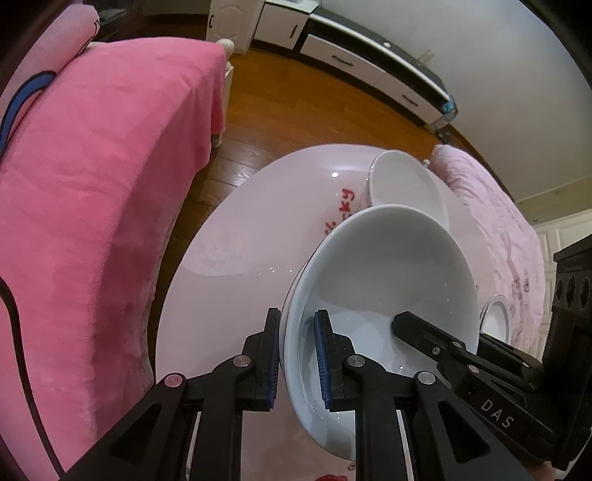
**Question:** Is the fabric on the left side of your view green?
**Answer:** No, it's pink.

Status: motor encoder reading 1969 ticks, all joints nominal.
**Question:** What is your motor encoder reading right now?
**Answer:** 1969 ticks.

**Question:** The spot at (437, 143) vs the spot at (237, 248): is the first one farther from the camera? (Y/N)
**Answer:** Y.

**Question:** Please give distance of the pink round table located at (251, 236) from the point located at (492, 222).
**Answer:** It's about 81.7 centimeters.

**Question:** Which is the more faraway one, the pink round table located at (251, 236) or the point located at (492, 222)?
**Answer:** That's the point located at (492, 222).

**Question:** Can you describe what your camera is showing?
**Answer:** My black gripper is at a white bowl on a pale round table, with a white cup behind it, pink-covered seating to the left and a wooden floor beyond.

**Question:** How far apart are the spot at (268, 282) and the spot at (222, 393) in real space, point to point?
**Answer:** Best guess: 12.2 centimeters.

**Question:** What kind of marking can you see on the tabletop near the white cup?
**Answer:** Small red lettering or characters.

